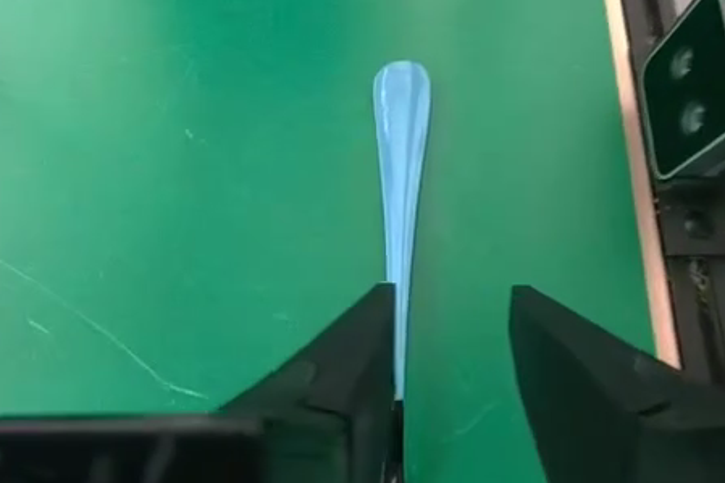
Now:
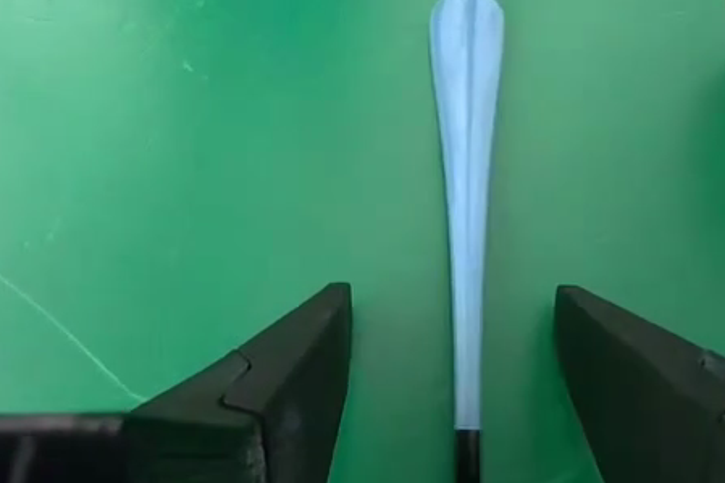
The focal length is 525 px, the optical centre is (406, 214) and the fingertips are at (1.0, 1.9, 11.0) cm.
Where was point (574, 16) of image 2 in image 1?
[494, 68]
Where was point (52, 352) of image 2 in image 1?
[111, 359]
